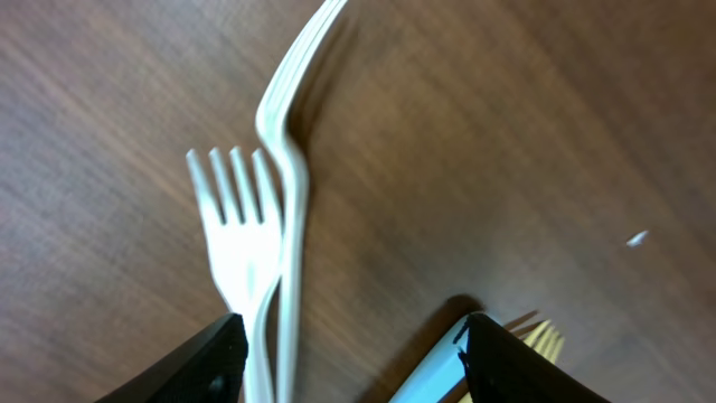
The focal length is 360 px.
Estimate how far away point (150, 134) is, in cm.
12.0
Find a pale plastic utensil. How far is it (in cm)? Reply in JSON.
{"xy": [242, 240], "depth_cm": 13.1}
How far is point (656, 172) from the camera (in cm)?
14.6
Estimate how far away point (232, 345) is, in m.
0.09
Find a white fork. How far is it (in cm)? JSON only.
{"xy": [274, 106], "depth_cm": 12.1}
